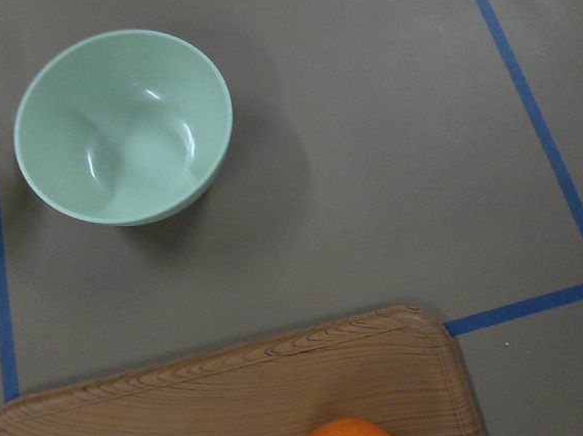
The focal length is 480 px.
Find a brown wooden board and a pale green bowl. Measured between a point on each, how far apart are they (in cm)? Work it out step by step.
Brown wooden board: pixel (231, 409), depth ≈ 29.3 cm
Pale green bowl: pixel (123, 121), depth ≈ 35.4 cm
Offset across the image ≈ 21.1 cm
Depth offset = 35.4 - 29.3 = 6.1 cm
Straight-line distance = sqrt(offset across the image^2 + depth offset^2) = sqrt(21.1^2 + 6.1^2) = 22.0 cm
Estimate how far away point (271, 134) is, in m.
0.356
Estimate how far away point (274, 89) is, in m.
0.367
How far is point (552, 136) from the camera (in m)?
0.351
